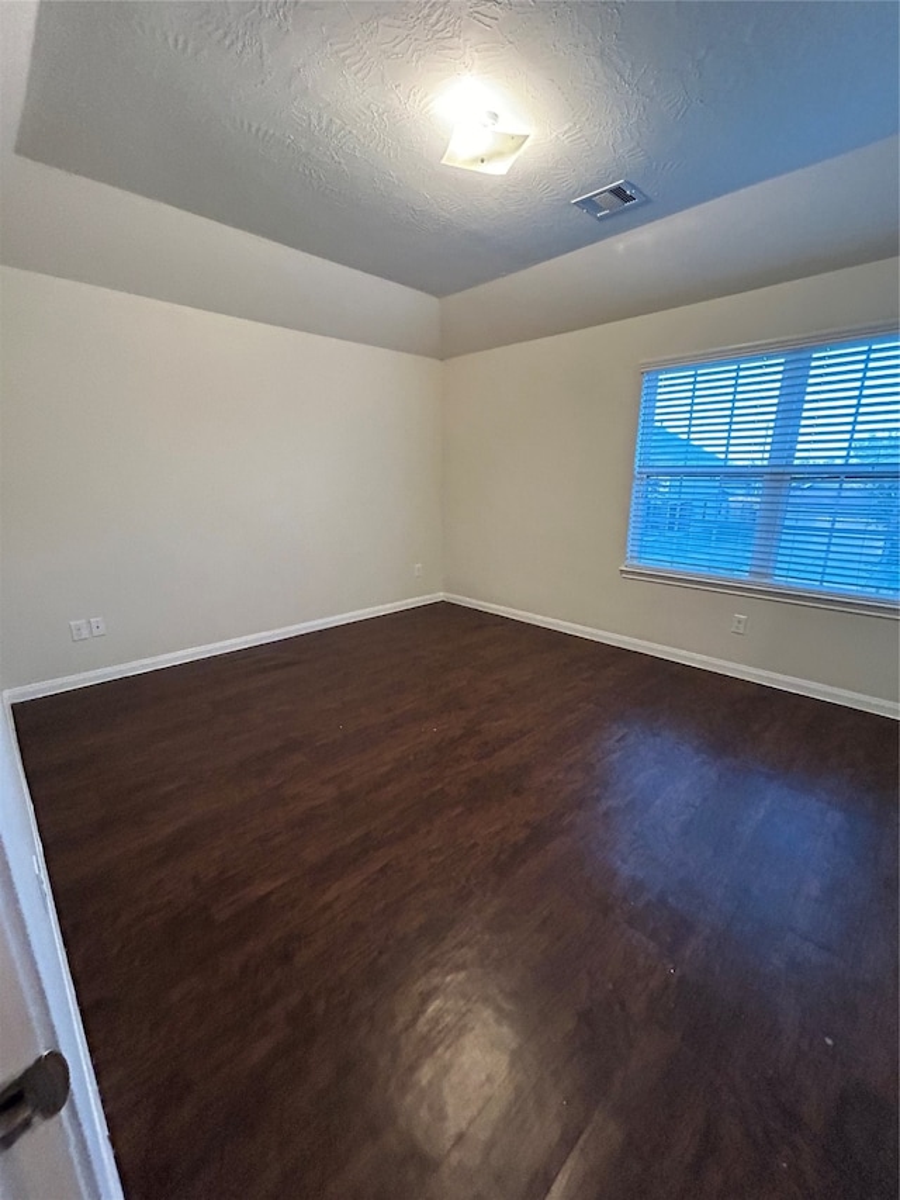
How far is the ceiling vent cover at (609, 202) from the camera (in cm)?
244.9
